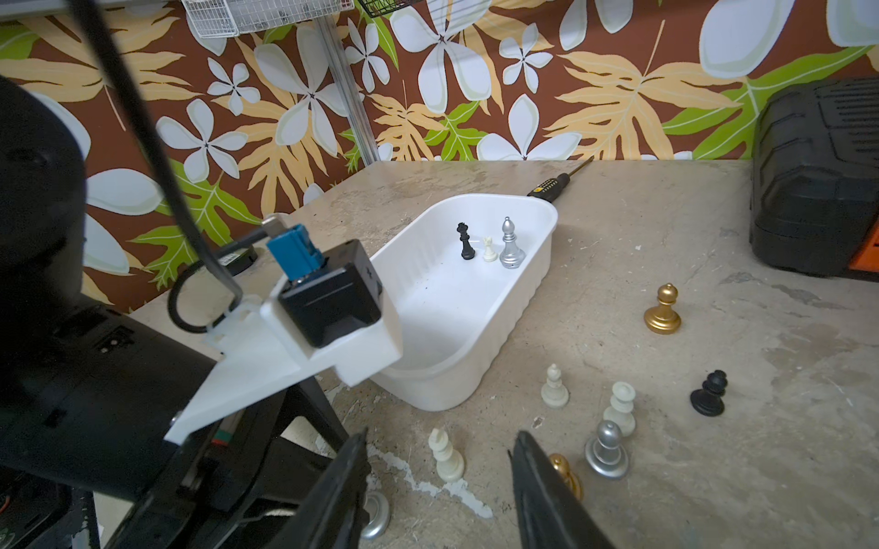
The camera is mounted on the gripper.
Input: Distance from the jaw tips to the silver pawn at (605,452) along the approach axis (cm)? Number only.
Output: 6.1
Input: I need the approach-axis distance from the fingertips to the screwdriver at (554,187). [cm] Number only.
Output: 39.0
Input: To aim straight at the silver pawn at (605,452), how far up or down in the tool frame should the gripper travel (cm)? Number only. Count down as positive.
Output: 8.7
